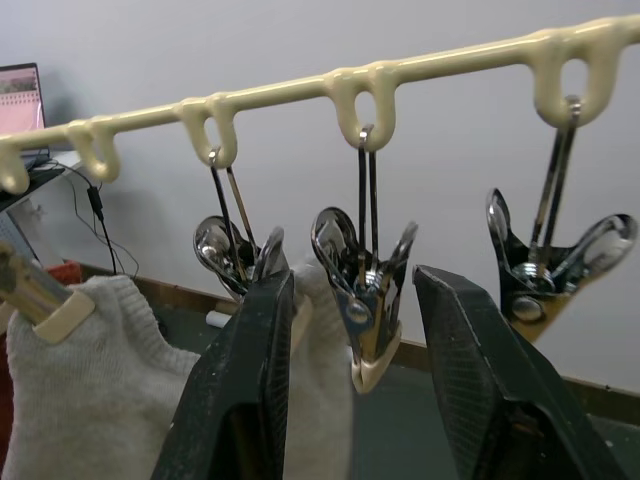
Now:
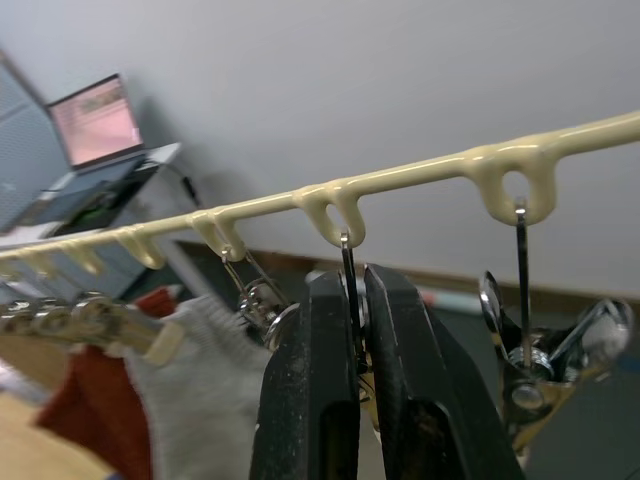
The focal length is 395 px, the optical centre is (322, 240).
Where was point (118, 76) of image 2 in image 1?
[35, 66]
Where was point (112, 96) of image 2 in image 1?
[23, 85]
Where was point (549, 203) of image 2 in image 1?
moved
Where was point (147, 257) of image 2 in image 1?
moved
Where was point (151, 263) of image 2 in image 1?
moved
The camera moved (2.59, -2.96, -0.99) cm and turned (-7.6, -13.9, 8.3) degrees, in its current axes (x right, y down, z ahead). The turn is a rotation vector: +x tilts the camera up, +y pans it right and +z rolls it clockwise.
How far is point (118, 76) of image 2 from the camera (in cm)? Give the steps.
In image 1: (35, 66)
Lens distortion: small
Corrected for the turn = (35, 66) rotated by (7.6, 13.9, -8.3) degrees = (127, 64)
Shift in y = 64 - 76 = -12 px
Pixels from centre = 64 - 240 = -176 px
Depth = (focal length * move down - pixels from centre * move ahead) / shift = (395 * (-2.96) - (-176) * (-0.99)) / (-12) = (-1169.2 - 174.24) / (-12) = -1343.44 / (-12) = 112.0 cm
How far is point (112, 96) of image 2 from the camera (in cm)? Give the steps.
In image 1: (23, 85)
Lens distortion: too large to triangulate
Depth by eye ~ 113.9 cm
